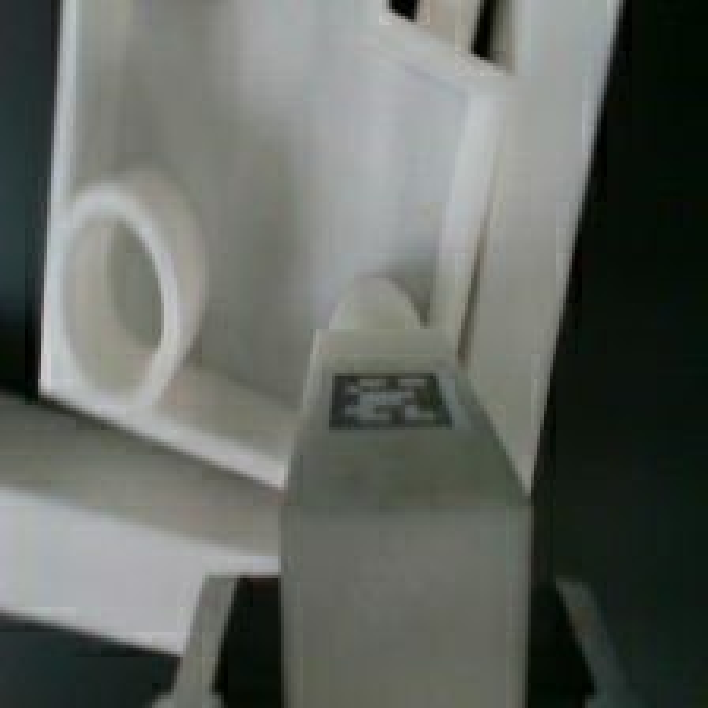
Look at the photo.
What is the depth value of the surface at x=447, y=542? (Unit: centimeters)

6.3 centimeters.

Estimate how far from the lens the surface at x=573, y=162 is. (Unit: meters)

0.118 meters.

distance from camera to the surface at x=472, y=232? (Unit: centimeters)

12.4 centimeters.

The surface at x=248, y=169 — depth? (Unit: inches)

5.7 inches.

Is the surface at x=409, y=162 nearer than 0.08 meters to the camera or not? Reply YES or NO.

NO.

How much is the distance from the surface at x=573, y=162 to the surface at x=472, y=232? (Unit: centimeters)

2.5 centimeters.

